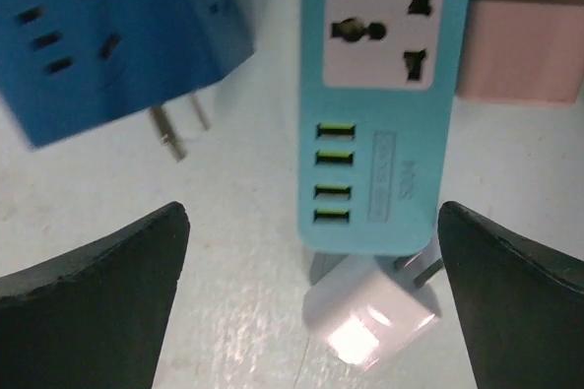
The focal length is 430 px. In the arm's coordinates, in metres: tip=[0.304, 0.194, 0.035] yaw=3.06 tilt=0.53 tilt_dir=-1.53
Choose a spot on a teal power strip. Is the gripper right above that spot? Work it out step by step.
Teal power strip: at (379, 92)
Where the gripper would land: (310, 211)
Error right in the picture: about 0.022 m
Error up in the picture: about 0.042 m
Picture right, in the arm's axes = (cos(yaw), sin(yaw)) = (cos(3.06), sin(3.06)) = (-0.997, 0.082)
Picture up, in the arm's axes = (-sin(yaw), cos(yaw)) = (-0.082, -0.997)
Move = error right * picture right + error up * picture up = 0.022 * (-0.997, 0.082) + 0.042 * (-0.082, -0.997) = (-0.025, -0.040) m
Goal = tip + move = (0.304, 0.194) + (-0.025, -0.040) = (0.279, 0.154) m
Distance to move = sqrt((-0.025)^2 + (-0.040)^2) = 0.047 m
Lined up (within 0.02 m)? 0.047 >= 0.02, so no
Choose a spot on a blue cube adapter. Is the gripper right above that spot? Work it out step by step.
Blue cube adapter: at (89, 32)
Where the gripper would land: (310, 211)
Error right in the picture: about -0.050 m
Error up in the picture: about 0.063 m
Picture right, in the arm's axes = (cos(yaw), sin(yaw)) = (cos(3.06), sin(3.06)) = (-0.997, 0.082)
Picture up, in the arm's axes = (-sin(yaw), cos(yaw)) = (-0.082, -0.997)
Move = error right * picture right + error up * picture up = -0.050 * (-0.997, 0.082) + 0.063 * (-0.082, -0.997) = (0.045, -0.067) m
Goal = tip + move = (0.304, 0.194) + (0.045, -0.067) = (0.349, 0.127) m
Distance to move = sqrt(0.045^2 + (-0.067)^2) = 0.081 m
Lined up (within 0.02 m)? 0.081 >= 0.02, so no
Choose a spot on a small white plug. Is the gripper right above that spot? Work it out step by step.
Small white plug: at (369, 313)
Where the gripper would land: (310, 211)
Error right in the picture: about 0.022 m
Error up in the picture: about -0.047 m
Picture right, in the arm's axes = (cos(yaw), sin(yaw)) = (cos(3.06), sin(3.06)) = (-0.997, 0.082)
Picture up, in the arm's axes = (-sin(yaw), cos(yaw)) = (-0.082, -0.997)
Move = error right * picture right + error up * picture up = 0.022 * (-0.997, 0.082) + (-0.047) * (-0.082, -0.997) = (-0.018, 0.049) m
Goal = tip + move = (0.304, 0.194) + (-0.018, 0.049) = (0.286, 0.243) m
Distance to move = sqrt((-0.018)^2 + 0.049^2) = 0.052 m
Lined up (within 0.02 m)? 0.052 >= 0.02, so no
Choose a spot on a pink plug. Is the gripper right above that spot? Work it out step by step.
Pink plug: at (527, 42)
Where the gripper would land: (310, 211)
Error right in the picture: about 0.067 m
Error up in the picture: about 0.057 m
Picture right, in the arm's axes = (cos(yaw), sin(yaw)) = (cos(3.06), sin(3.06)) = (-0.997, 0.082)
Picture up, in the arm's axes = (-sin(yaw), cos(yaw)) = (-0.082, -0.997)
Move = error right * picture right + error up * picture up = 0.067 * (-0.997, 0.082) + 0.057 * (-0.082, -0.997) = (-0.071, -0.051) m
Goal = tip + move = (0.304, 0.194) + (-0.071, -0.051) = (0.233, 0.143) m
Distance to move = sqrt((-0.071)^2 + (-0.051)^2) = 0.087 m
Lined up (within 0.02 m)? 0.087 >= 0.02, so no
